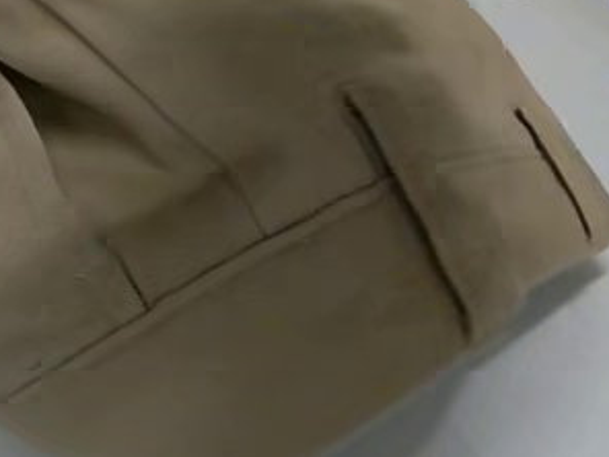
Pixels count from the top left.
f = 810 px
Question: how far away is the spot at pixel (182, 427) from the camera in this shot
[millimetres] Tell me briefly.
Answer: The distance from the camera to the spot at pixel (182, 427) is 190 millimetres.

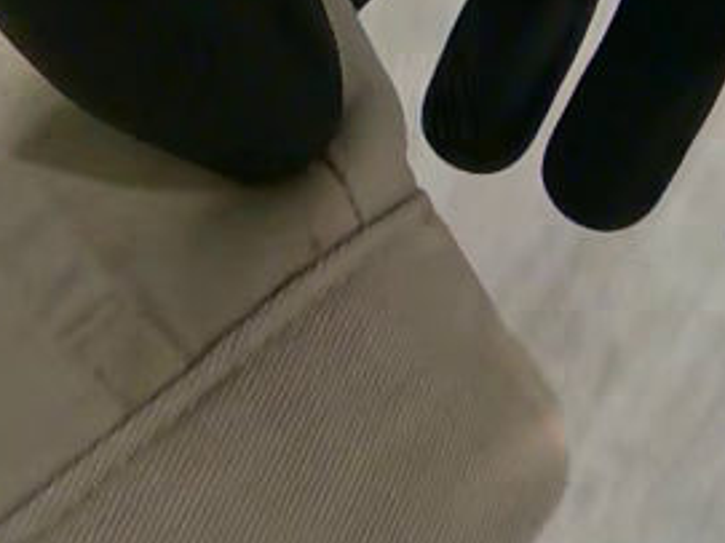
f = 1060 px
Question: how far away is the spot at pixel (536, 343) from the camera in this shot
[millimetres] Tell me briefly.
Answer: The distance from the camera to the spot at pixel (536, 343) is 654 millimetres.

